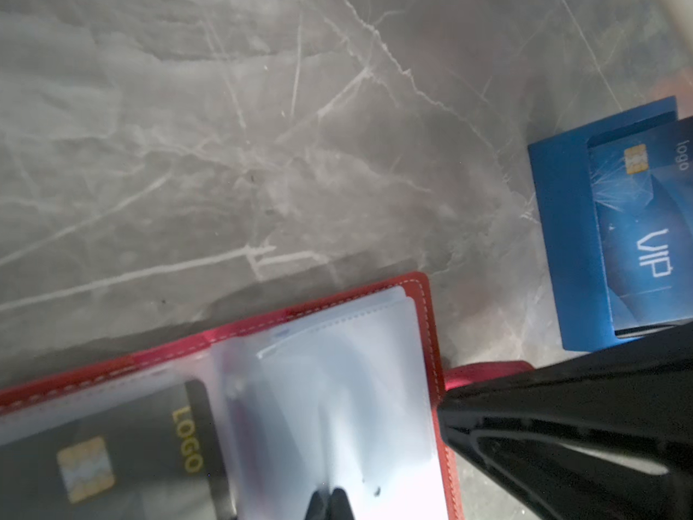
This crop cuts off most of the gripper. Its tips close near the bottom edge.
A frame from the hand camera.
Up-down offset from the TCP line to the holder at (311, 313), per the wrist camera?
3.2 cm up

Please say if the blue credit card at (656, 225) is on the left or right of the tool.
right

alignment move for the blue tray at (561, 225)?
11.0 cm right and 3.6 cm up

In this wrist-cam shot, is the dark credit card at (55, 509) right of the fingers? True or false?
false

